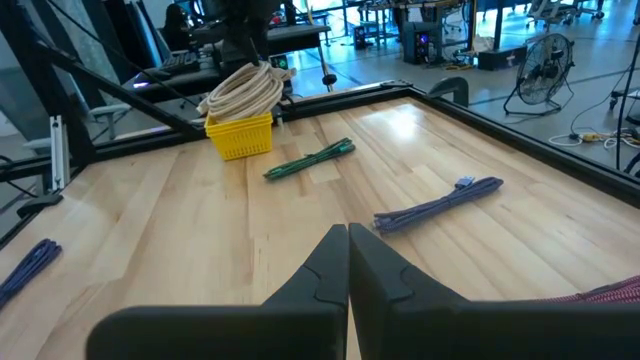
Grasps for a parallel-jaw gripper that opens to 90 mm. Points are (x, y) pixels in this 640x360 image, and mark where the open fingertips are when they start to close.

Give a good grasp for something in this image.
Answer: [[417, 199], [459, 221]]

